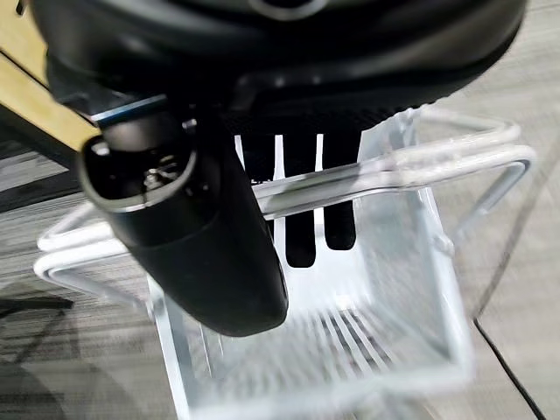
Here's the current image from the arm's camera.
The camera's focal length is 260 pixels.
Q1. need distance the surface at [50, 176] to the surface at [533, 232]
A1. 143.6 centimetres.

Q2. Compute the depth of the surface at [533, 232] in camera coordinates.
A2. 55.8 centimetres.

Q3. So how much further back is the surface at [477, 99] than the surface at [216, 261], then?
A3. 61.0 centimetres.

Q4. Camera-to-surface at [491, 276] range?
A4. 55.3 centimetres.

